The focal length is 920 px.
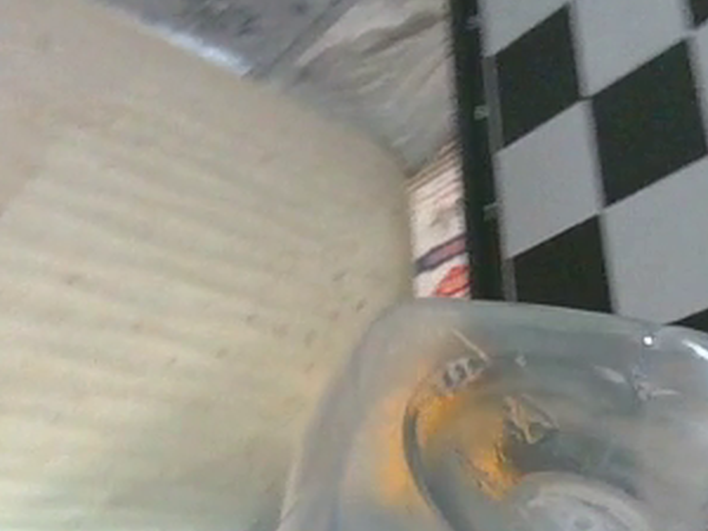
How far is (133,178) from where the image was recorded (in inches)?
12.20

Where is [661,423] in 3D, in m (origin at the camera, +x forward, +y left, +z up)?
(0.076, -0.026, -0.014)

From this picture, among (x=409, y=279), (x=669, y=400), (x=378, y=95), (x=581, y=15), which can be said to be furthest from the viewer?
(x=378, y=95)

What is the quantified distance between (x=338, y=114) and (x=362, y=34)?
0.04 m

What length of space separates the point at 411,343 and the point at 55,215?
0.23m

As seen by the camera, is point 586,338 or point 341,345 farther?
point 341,345

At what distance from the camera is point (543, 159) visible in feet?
0.95

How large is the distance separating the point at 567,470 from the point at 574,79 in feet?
0.76

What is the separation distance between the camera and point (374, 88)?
46.6 cm

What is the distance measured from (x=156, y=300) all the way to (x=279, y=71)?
0.28 m

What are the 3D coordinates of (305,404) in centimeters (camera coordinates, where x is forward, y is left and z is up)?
(34.4, 1.7, -5.1)

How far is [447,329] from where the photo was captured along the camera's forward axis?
0.08 metres

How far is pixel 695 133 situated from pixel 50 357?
19.8 centimetres

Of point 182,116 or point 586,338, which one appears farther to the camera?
point 182,116

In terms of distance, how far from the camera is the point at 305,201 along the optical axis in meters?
0.36

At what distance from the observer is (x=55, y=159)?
29.4 cm

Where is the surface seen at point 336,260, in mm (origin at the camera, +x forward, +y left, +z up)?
(356, 6, 2)

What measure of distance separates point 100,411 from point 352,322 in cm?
9.7

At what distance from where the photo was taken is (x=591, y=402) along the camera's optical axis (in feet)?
0.25

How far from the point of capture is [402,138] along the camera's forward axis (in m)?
0.43

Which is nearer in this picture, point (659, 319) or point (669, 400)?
point (669, 400)

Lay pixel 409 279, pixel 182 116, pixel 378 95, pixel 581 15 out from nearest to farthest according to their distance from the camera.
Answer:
pixel 581 15 → pixel 182 116 → pixel 409 279 → pixel 378 95

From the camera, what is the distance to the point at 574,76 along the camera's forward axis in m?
0.29
